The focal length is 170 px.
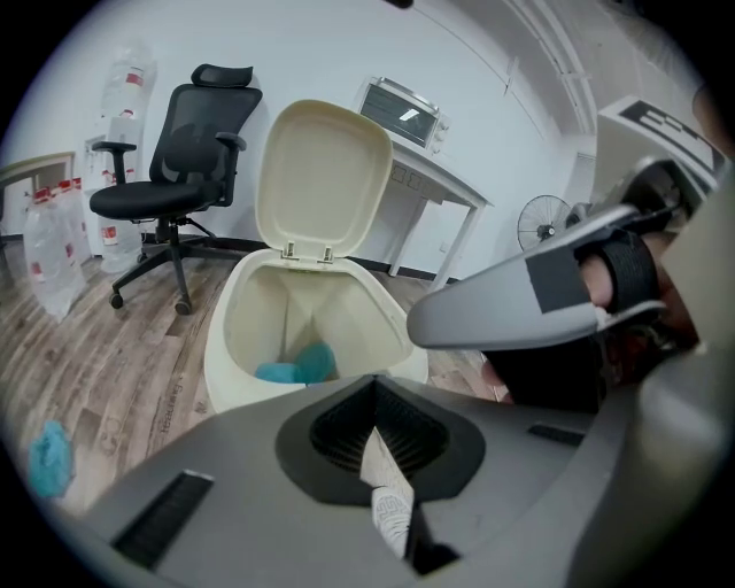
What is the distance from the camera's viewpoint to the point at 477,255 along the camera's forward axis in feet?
5.630

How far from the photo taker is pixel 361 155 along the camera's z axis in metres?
0.231

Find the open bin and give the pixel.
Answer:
(231, 343)

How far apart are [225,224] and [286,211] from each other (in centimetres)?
103.0

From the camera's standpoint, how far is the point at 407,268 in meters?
1.498

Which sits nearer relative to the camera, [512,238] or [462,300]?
[462,300]

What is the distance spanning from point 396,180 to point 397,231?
0.545m

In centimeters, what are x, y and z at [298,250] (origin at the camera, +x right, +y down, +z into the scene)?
(-12.5, -7.2, 27.9)

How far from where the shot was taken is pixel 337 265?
1.009 ft

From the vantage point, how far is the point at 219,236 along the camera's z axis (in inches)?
34.33

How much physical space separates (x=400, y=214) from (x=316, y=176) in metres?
1.090

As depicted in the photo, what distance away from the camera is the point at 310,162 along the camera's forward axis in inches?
8.45

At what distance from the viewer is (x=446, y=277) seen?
95.3 cm

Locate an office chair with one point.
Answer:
(172, 195)

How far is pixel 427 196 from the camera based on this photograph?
85.7cm

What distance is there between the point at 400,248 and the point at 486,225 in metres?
1.041

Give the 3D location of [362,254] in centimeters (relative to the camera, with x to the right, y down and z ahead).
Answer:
(-6.6, -29.1, 128.9)

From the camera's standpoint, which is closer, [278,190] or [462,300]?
[462,300]

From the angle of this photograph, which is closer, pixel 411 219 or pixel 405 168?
pixel 405 168
